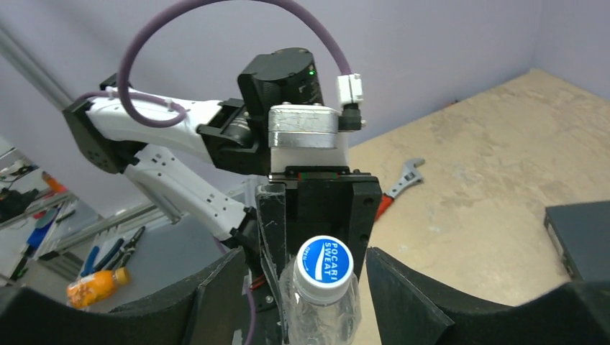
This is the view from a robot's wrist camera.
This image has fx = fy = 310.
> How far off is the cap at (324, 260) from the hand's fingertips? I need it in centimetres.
~1.6 cm.
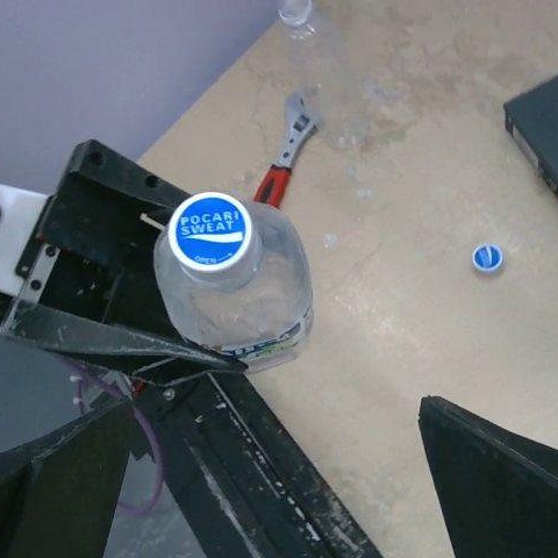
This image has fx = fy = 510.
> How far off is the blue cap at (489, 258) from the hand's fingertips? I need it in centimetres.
~42.4 cm.
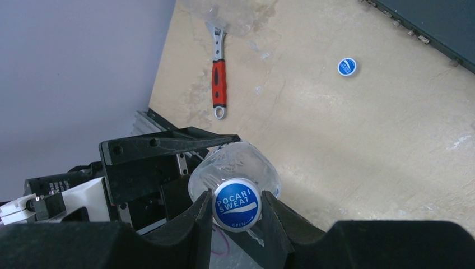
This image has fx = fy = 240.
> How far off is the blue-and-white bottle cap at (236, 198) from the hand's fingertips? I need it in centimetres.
~1.8 cm.
